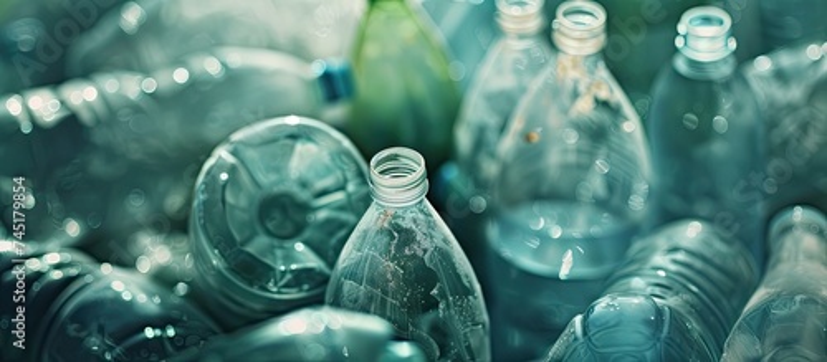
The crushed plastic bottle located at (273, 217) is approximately 0.07 m in width.
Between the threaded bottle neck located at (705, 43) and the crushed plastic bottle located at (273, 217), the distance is 0.22 m.
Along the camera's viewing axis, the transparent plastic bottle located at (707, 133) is 0.90 m out.
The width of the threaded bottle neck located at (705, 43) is 0.03 m.
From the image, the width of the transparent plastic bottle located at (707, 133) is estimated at 0.06 m.
